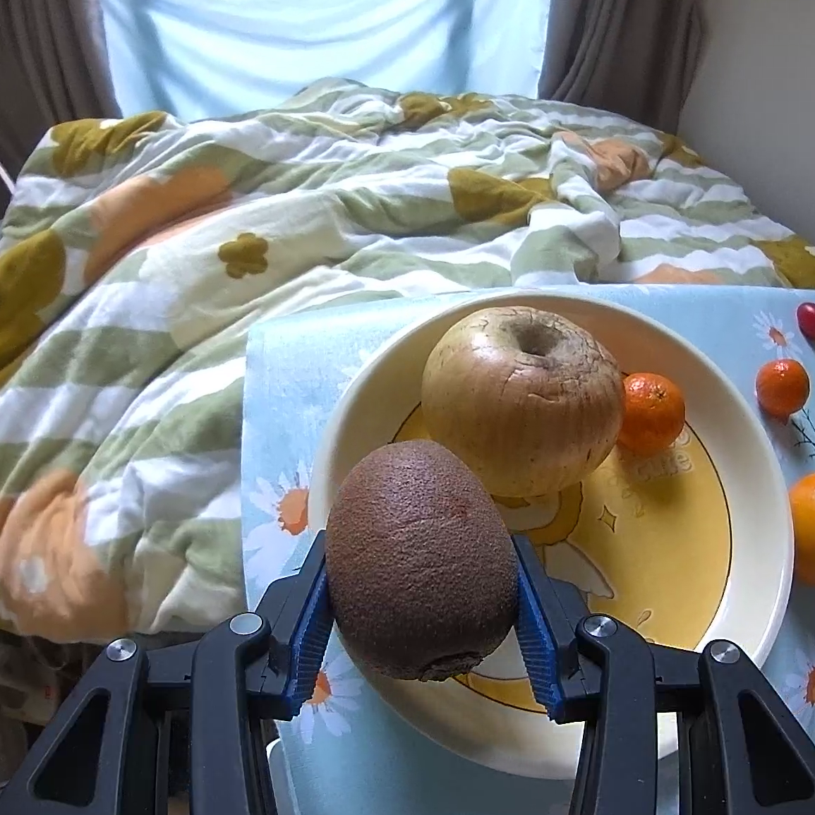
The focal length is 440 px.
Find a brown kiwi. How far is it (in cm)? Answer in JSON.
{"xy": [421, 558], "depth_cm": 9.1}
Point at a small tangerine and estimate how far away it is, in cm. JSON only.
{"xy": [654, 413], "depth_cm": 16.5}
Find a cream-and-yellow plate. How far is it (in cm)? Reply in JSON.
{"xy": [760, 607], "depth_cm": 12.7}
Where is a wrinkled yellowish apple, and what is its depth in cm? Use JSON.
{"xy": [523, 403], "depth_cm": 12.4}
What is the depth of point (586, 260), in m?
0.436
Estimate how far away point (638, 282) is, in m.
0.518
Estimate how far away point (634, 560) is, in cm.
16.1
